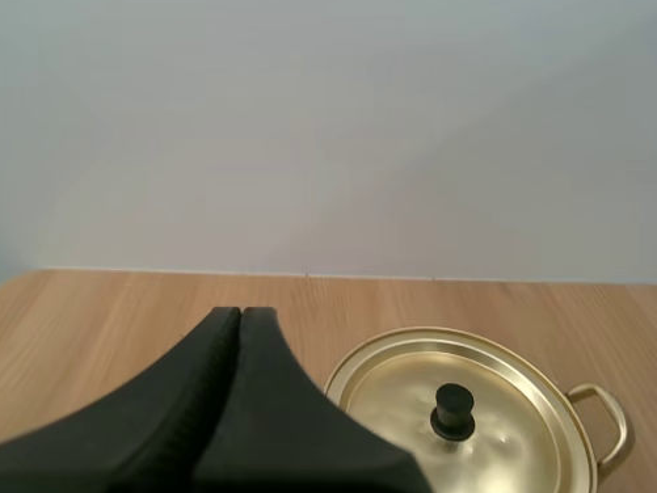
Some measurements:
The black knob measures 0.9 in across.
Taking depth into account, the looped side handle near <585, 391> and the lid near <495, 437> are 2.9 in apart.
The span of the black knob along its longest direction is 1.3 in.
